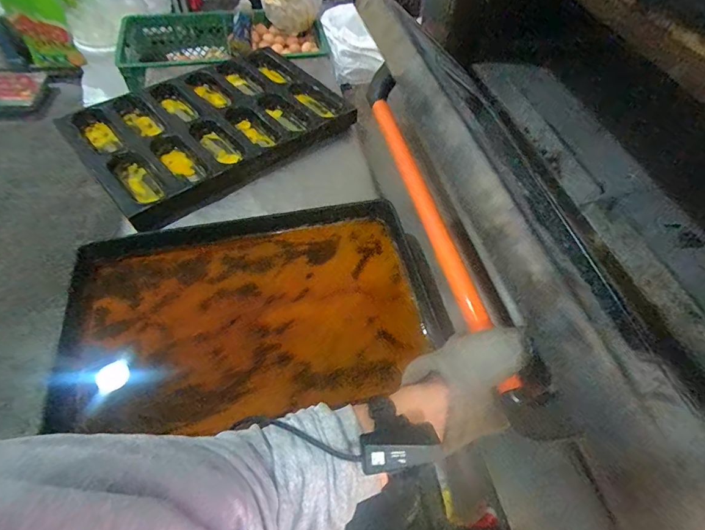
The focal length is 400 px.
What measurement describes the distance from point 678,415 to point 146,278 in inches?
31.33

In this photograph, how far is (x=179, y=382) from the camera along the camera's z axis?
651 millimetres

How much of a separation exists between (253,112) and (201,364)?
0.685 metres

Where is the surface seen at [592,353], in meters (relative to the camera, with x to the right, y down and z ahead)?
(0.199, 0.073, 0.328)

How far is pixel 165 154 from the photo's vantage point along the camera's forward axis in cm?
93.9

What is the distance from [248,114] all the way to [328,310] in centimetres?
61.2

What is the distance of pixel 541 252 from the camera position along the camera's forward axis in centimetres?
38.2

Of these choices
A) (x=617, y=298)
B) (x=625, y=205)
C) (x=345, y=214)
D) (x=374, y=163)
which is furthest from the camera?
(x=374, y=163)

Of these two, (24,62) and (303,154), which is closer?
(303,154)

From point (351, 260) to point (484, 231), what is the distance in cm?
39.6

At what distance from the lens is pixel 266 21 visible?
1484 mm

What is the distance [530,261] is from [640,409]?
0.494 feet

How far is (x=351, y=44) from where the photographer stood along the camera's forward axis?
1.313 meters

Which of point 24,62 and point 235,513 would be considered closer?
point 235,513

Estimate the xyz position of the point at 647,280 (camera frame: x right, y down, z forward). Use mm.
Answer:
(414, 21, 554)

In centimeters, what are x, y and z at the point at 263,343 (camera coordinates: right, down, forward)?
(-15.5, 13.6, 70.9)

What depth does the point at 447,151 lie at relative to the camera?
0.513 meters

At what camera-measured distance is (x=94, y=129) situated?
949mm

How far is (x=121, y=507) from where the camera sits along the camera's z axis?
186mm

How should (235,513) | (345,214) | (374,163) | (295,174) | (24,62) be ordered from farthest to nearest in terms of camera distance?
(24,62) → (374,163) → (295,174) → (345,214) → (235,513)

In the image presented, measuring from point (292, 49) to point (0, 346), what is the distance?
1.386 metres

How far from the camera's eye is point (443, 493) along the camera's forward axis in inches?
40.30

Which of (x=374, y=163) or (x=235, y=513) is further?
(x=374, y=163)
